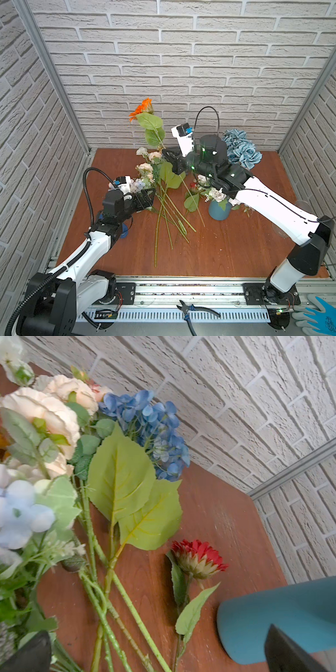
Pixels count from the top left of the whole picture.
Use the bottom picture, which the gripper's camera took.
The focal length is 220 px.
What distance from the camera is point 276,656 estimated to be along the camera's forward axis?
0.276 ft

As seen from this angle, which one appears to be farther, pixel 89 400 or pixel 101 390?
pixel 101 390

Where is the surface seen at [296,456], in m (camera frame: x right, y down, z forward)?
(0.453, -0.155, 0.799)

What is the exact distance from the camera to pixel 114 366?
1.428ft

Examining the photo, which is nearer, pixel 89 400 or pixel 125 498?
pixel 125 498

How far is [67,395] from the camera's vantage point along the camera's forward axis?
0.30 m

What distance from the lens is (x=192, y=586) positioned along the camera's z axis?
38.5 cm

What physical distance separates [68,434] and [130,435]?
147 mm

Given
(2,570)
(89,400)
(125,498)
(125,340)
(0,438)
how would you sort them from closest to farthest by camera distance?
1. (2,570)
2. (0,438)
3. (125,498)
4. (89,400)
5. (125,340)

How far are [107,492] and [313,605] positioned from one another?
316mm

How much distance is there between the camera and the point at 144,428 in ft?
1.20

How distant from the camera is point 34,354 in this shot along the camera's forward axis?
15.21 inches

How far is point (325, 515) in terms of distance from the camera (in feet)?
2.43

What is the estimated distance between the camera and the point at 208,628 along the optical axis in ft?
1.20

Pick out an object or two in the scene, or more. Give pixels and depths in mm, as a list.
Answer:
- vase (301, 615): 300 mm

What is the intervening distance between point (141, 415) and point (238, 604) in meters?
0.33

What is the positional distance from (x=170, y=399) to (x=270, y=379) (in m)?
0.24

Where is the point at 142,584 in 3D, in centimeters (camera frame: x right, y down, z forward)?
(-3.8, 11.1, 31.0)
